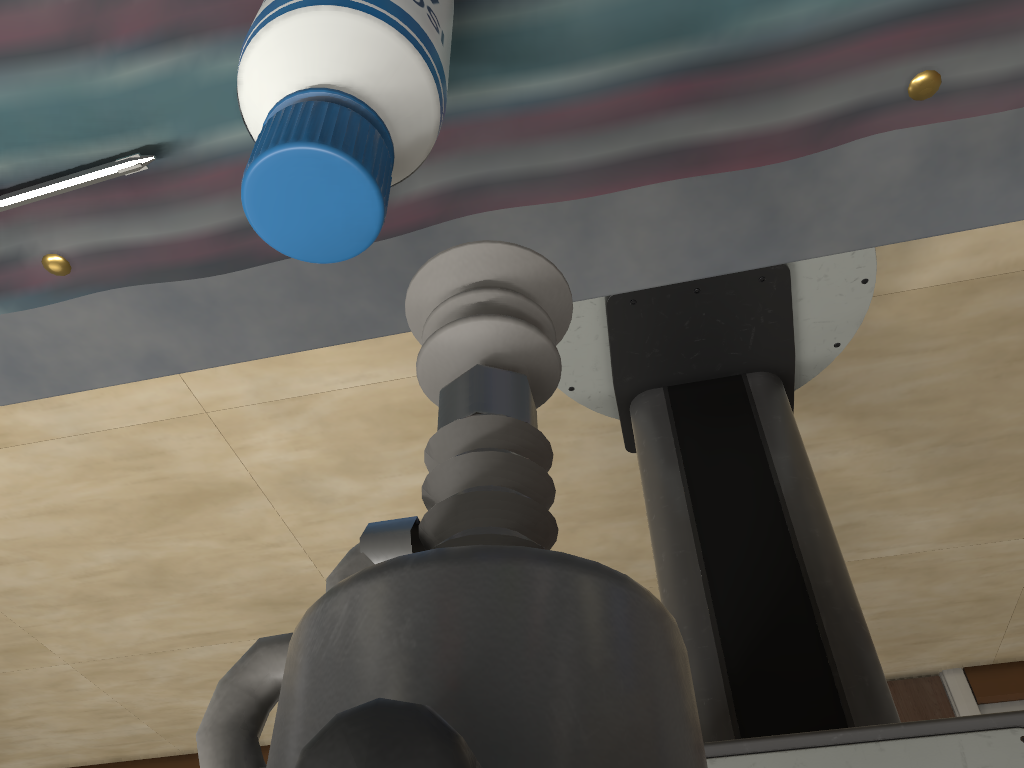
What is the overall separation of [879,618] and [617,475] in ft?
3.026

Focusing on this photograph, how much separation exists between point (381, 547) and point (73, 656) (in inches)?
96.32

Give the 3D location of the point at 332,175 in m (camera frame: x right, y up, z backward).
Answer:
(-0.031, 0.036, -0.146)

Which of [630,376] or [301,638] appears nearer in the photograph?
[301,638]

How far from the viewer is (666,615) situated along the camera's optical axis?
77 millimetres

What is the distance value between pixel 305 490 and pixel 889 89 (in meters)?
1.553

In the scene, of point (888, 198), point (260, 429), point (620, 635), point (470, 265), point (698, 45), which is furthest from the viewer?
point (260, 429)

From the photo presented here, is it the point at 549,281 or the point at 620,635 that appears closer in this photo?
the point at 620,635

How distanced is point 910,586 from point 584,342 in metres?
1.362

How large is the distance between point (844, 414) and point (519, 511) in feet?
5.210

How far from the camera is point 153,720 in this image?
8.007 ft

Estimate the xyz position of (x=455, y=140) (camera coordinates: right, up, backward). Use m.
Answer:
(-0.018, 0.079, -0.270)

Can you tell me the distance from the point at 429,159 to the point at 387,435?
132.4 centimetres

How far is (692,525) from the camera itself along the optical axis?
95.4cm

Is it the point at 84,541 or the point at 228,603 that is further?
the point at 228,603

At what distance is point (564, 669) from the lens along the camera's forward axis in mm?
65

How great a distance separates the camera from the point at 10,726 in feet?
8.044

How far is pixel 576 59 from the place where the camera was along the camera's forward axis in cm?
25.1

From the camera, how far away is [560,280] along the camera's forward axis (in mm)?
120

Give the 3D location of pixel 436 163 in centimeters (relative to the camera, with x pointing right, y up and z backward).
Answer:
(-2.5, 7.3, -27.6)

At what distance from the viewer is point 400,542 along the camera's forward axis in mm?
94

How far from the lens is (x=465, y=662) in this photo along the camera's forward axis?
64 mm

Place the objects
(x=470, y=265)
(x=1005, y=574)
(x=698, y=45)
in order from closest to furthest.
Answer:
(x=470, y=265)
(x=698, y=45)
(x=1005, y=574)
